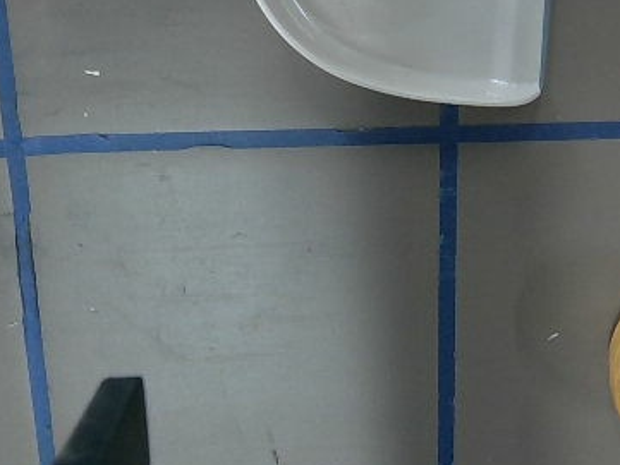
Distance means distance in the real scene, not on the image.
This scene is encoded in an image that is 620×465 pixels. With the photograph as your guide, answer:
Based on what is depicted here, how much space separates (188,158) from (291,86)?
0.069 meters

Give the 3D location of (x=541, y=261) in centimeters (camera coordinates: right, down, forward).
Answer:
(13.1, 1.6, 45.3)

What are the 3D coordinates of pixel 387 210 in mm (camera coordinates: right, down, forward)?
(43, -13, 447)

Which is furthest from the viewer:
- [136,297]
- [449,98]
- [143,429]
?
[136,297]

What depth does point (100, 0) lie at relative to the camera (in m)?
0.420

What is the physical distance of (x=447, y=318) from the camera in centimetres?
46.4

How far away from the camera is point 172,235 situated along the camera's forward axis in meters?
0.455

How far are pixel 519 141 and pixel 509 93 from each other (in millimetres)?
33

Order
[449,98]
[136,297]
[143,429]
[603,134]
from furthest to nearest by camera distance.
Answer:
[136,297]
[603,134]
[449,98]
[143,429]

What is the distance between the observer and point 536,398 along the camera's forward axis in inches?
18.77

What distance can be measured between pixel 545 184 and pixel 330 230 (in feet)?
0.400

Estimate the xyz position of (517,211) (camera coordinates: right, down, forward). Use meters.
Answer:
(0.116, -0.012, 0.446)

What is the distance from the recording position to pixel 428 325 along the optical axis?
1.527 feet

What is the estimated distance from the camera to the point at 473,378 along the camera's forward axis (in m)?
0.474

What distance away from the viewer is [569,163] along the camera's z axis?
1.436 ft

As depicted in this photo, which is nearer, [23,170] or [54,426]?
[23,170]

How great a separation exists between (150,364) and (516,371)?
0.701 ft

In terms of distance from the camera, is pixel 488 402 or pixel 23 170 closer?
pixel 23 170

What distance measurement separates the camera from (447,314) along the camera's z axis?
0.463 m

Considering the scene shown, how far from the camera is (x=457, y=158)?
43.8 centimetres

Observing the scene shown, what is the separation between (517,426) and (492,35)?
231 millimetres

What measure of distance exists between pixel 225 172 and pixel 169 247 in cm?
5.5
